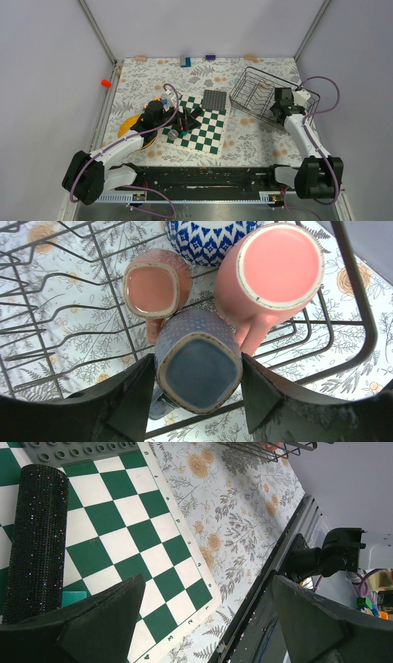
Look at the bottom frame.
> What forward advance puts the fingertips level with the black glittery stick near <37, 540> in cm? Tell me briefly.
4.7 cm or so.
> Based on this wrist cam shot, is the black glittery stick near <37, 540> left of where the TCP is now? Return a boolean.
true
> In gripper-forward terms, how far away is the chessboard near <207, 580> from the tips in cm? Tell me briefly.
Approx. 10.8 cm.
